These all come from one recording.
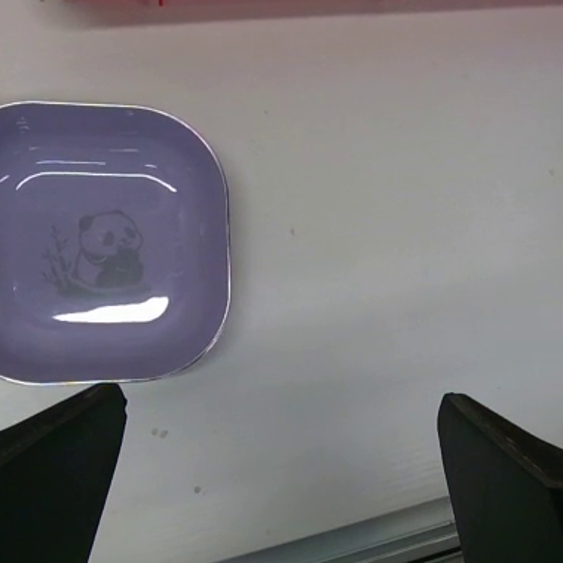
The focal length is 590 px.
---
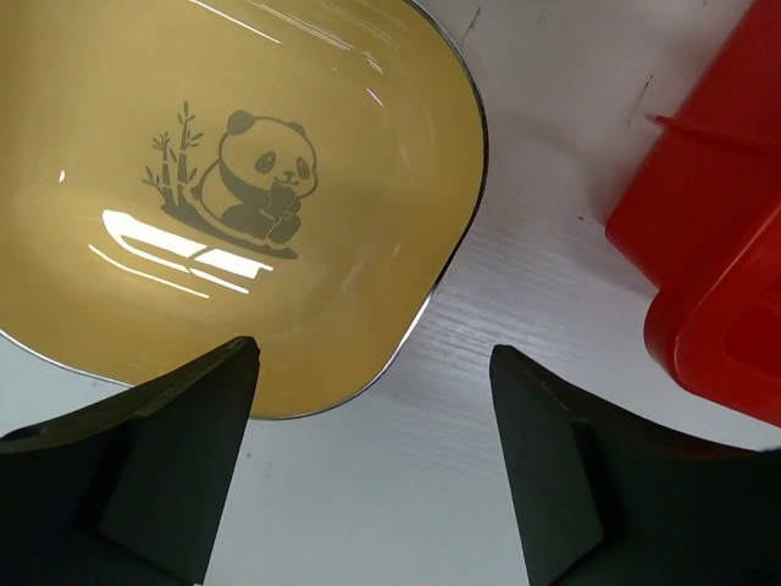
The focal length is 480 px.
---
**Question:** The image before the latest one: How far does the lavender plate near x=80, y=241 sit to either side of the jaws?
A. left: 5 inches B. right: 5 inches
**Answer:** A

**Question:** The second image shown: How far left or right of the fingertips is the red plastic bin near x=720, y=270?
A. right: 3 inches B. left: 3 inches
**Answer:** A

